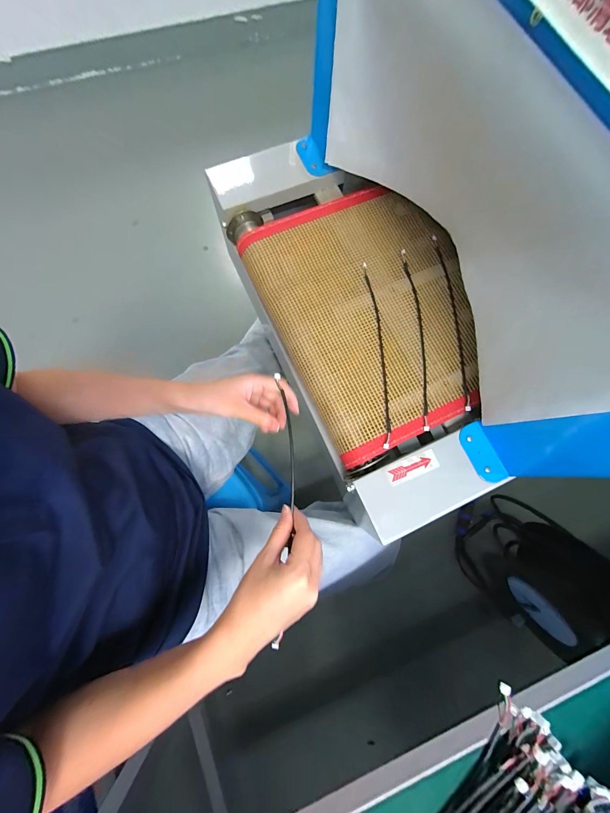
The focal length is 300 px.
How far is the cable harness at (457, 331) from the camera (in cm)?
44.3
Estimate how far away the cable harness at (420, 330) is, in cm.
43.5
